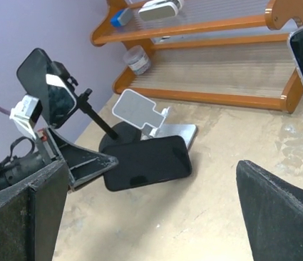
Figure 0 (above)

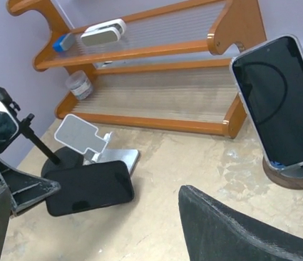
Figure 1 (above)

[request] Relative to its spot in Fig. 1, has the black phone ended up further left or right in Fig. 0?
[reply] Right.
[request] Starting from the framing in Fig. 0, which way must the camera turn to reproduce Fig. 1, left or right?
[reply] Right.
